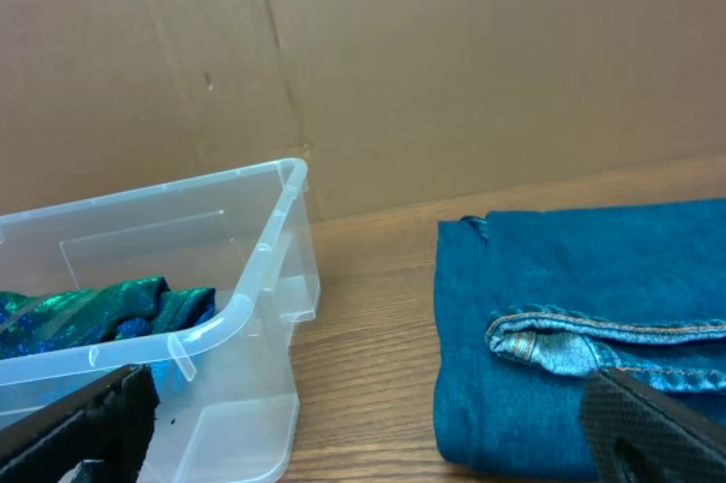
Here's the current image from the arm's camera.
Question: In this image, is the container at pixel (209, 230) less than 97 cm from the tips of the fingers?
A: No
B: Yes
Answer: B

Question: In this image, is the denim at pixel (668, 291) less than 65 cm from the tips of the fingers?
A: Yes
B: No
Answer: A

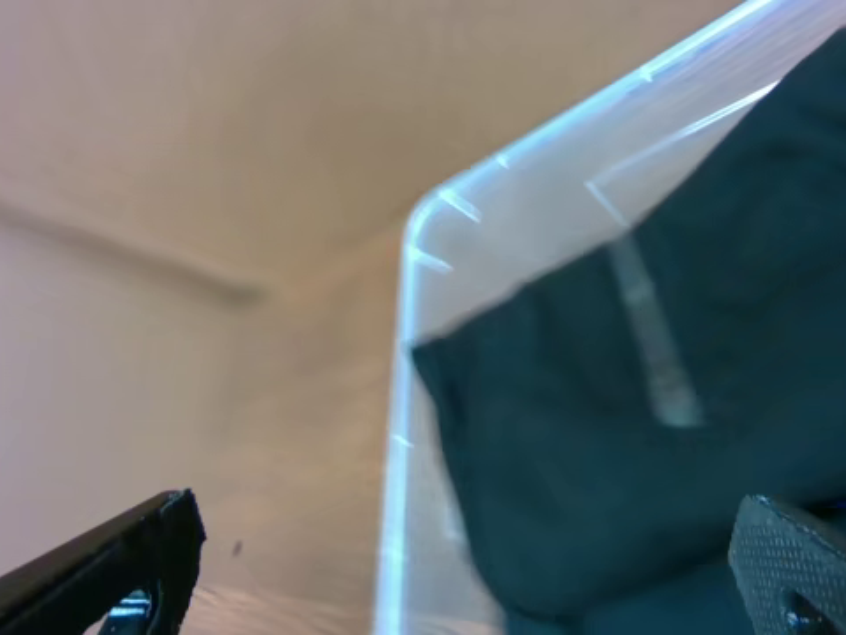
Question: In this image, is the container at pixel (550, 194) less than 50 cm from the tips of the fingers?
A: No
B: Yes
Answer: B

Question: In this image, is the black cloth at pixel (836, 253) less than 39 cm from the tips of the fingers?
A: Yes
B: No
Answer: A

